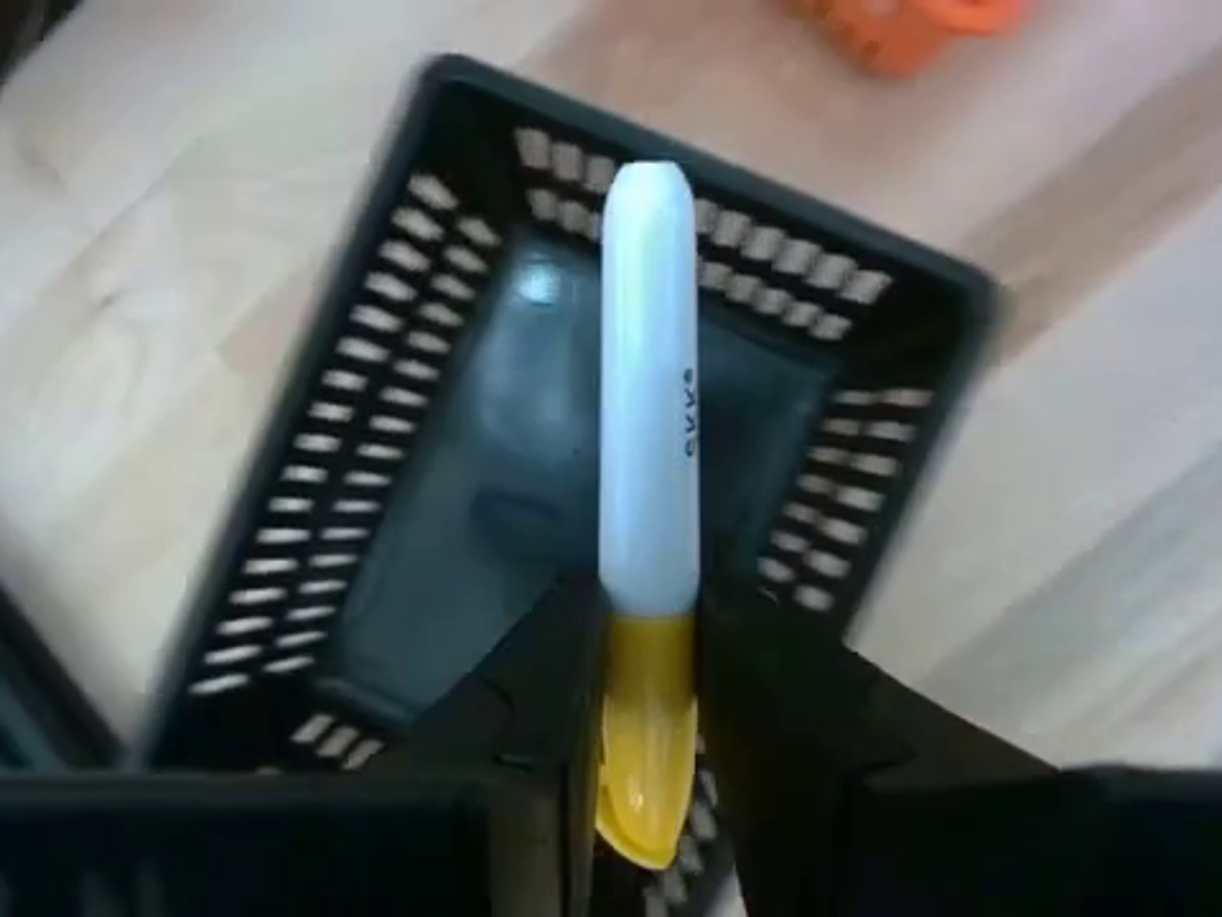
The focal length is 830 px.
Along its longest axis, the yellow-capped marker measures 9 centimeters.
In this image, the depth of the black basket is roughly 19 centimeters.
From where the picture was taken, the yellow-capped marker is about 10 centimeters away.
